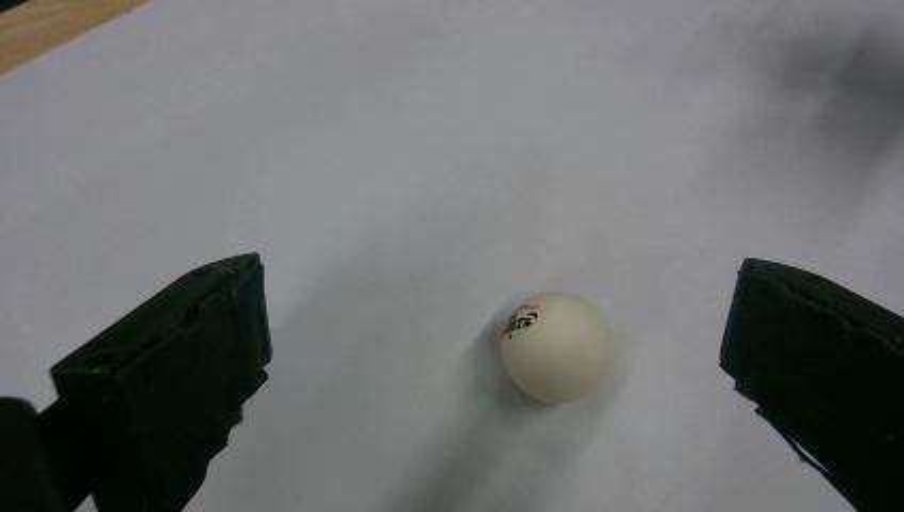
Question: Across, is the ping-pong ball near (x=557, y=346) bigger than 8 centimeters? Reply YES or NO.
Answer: NO.

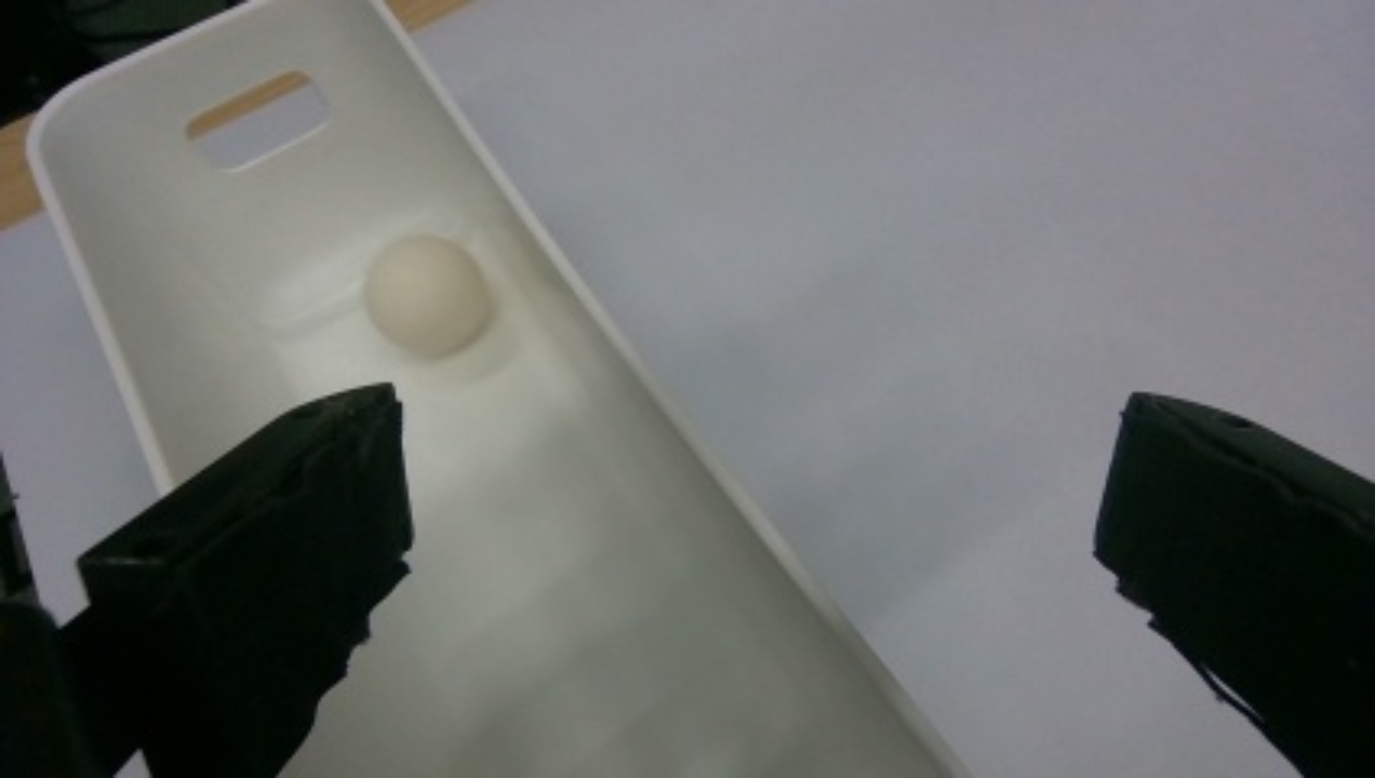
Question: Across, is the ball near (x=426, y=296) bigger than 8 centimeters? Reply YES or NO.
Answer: NO.

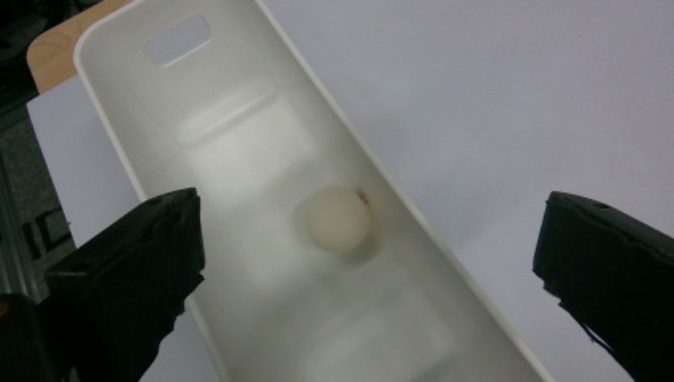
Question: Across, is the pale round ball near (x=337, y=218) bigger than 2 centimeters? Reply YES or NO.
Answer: YES.

